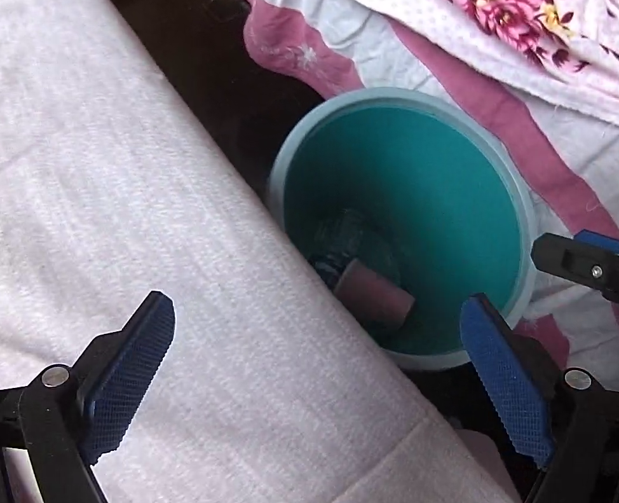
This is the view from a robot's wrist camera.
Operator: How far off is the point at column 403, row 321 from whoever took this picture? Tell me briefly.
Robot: Approximately 43.9 cm.
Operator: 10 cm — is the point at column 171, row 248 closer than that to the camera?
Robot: no
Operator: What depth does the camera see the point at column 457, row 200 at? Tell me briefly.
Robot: 38.8 cm or so.
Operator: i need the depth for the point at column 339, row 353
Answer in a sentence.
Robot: The camera is 18.8 cm from the point at column 339, row 353.
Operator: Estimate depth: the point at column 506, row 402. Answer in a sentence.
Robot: It's 8.0 cm away.
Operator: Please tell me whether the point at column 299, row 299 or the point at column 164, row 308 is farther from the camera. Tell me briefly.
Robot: The point at column 299, row 299.
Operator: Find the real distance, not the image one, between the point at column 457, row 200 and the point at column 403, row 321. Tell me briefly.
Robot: Straight line: 15.0 cm.
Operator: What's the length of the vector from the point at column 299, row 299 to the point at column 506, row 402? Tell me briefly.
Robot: Straight line: 12.4 cm.
